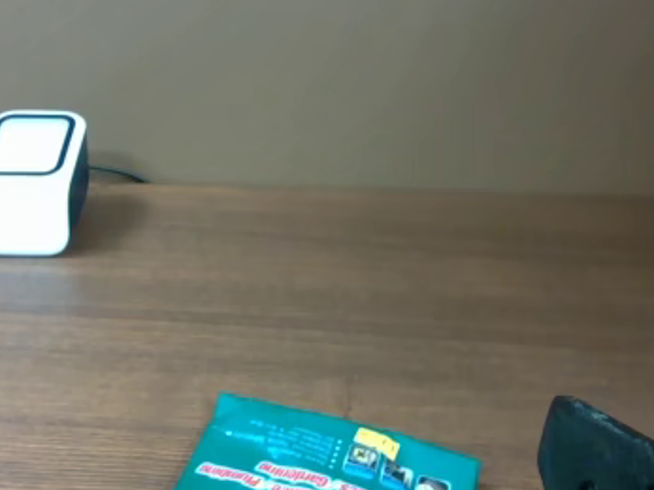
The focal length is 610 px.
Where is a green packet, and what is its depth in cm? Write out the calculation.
Location: (300, 475)
Edges: (187, 467), (477, 467)
Apparent size = 477 - 187 = 290 px
Physical size ≈ 14.0 cm
Depth = focal length × physical size / apparent size = 610 × 14.0 / 290 = 29.4 cm
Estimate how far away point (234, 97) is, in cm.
61.2
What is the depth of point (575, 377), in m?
0.384
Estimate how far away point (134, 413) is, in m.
0.348
